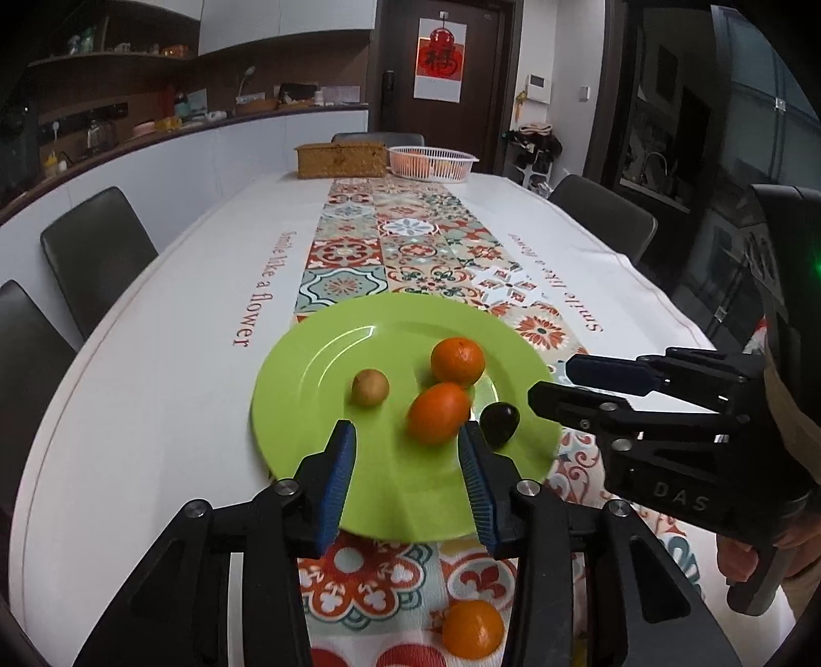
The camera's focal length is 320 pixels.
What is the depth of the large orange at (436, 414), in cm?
19.7
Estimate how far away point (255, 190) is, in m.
0.694
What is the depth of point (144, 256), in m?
0.695
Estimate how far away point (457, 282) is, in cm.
36.6
